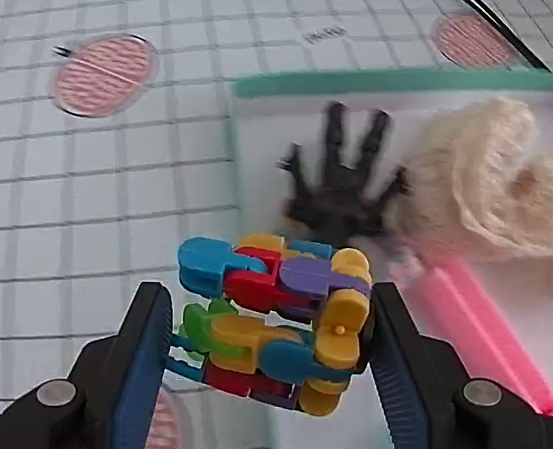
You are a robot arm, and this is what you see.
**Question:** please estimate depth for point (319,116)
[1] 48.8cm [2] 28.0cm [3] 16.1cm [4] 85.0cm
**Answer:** 2

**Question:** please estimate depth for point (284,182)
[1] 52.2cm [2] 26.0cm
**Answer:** 2

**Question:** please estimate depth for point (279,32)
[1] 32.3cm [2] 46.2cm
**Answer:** 1

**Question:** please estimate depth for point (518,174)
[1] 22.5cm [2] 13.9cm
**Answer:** 1

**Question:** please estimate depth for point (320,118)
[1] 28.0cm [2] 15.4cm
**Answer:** 1

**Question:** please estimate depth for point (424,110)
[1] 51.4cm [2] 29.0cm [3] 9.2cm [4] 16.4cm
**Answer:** 2

